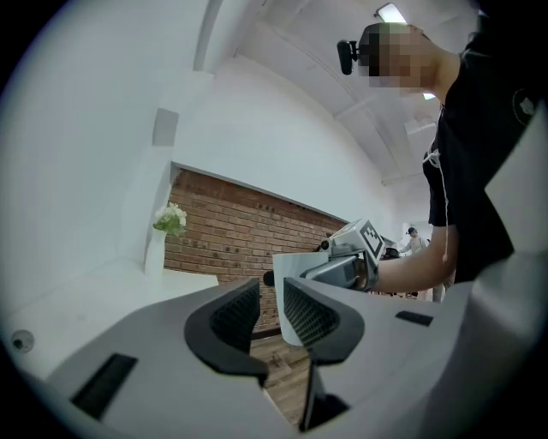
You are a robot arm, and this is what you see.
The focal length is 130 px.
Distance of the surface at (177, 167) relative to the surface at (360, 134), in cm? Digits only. 280.8
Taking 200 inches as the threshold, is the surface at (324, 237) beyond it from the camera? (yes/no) No
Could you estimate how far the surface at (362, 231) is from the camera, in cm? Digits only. 17.2
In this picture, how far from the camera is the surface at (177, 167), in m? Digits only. 0.763
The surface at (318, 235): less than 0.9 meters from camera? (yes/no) No
